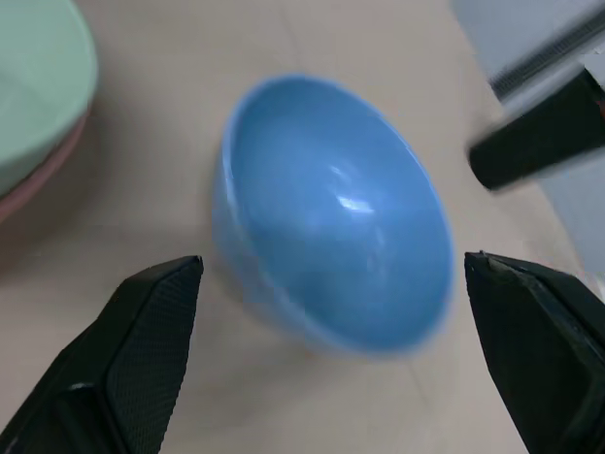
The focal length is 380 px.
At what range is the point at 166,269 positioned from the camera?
8.4cm

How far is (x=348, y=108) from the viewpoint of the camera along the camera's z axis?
0.214 m

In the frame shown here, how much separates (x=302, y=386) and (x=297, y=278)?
0.179 feet

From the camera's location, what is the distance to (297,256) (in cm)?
21.9

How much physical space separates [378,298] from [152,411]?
157mm

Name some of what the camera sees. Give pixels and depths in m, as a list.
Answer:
- blue bowl [335, 255]: 0.230 m

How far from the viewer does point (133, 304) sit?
6.9 cm

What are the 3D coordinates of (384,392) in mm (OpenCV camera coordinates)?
(48, 98, 227)

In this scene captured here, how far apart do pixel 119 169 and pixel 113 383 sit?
0.460 feet

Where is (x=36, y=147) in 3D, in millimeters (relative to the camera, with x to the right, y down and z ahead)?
(-75, -22, 106)

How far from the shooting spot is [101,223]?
0.526ft

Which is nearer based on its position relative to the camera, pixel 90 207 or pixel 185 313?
pixel 185 313

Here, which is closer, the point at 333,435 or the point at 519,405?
the point at 519,405

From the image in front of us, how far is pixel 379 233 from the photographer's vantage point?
236mm

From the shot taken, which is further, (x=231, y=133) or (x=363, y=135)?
(x=363, y=135)

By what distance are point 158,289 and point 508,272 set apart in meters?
0.072

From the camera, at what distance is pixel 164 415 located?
75 mm

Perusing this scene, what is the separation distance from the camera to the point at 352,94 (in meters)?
0.209
